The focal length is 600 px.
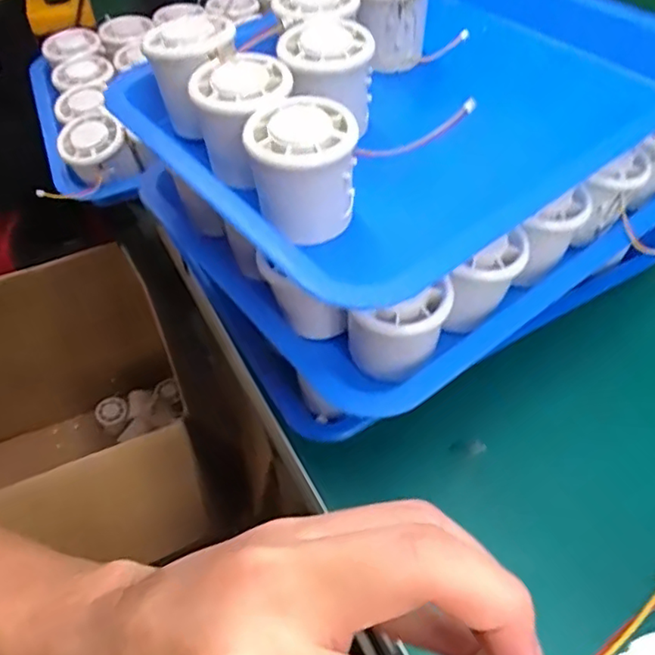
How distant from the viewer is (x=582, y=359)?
1.378 feet

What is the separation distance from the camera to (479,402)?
395mm

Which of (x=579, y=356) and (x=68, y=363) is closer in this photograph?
(x=579, y=356)

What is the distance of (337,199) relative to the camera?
1.038ft

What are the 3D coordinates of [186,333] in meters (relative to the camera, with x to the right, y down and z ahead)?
(-0.325, 0.013, 1.386)

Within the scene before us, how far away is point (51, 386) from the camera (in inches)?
45.26

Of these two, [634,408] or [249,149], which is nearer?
[249,149]

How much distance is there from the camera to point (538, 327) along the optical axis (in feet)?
1.36

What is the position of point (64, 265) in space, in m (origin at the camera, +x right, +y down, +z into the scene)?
(-0.411, -0.096, 0.939)

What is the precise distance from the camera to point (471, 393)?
39.5 cm

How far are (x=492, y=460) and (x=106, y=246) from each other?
74.1cm

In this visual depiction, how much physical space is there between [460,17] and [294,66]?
0.695ft

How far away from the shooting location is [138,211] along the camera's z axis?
1.21 m

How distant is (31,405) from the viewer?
3.827 feet

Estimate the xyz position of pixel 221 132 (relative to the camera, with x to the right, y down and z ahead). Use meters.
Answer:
(-0.057, -0.106, 0.327)

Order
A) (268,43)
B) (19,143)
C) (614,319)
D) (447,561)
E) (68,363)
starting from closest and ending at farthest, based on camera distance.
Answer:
(447,561), (268,43), (614,319), (19,143), (68,363)

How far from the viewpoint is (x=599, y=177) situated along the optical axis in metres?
0.36

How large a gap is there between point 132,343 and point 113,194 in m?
0.65

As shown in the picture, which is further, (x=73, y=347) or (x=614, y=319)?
(x=73, y=347)

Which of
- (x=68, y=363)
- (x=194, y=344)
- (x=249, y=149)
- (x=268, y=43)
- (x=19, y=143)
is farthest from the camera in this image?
(x=194, y=344)

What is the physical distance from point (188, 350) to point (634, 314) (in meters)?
1.10

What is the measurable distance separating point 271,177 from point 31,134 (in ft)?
3.03

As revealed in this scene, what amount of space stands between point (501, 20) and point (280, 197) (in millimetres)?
301
